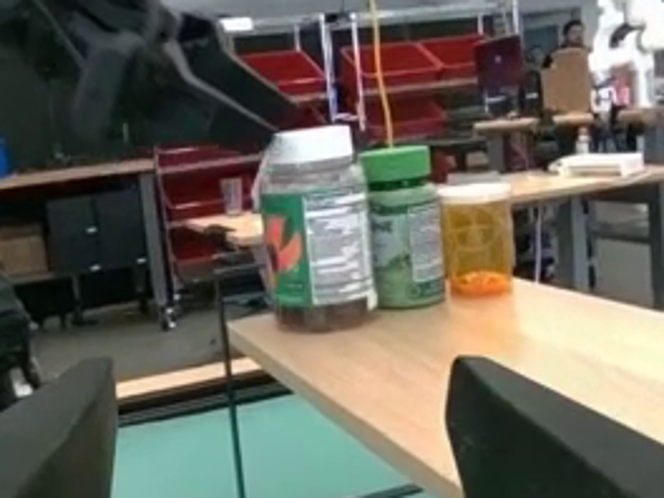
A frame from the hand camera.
Could you work out the distance between the spot at (149, 184) and the spot at (164, 174)?
A: 0.09 m
B: 0.04 m
Answer: A: 0.09 m
Could you work out the distance between the spot at (79, 207) and the spot at (630, 114)?
A: 2.49 m
B: 1.71 m
Answer: A: 2.49 m
Could you work out the distance between the spot at (652, 66) and the spot at (418, 16)?
A: 2.08 m
B: 3.19 m
Answer: A: 2.08 m
I want to know how far the spot at (418, 16) is from the camera.
A: 5.22 m
B: 8.61 m
C: 3.16 m
Answer: A: 5.22 m
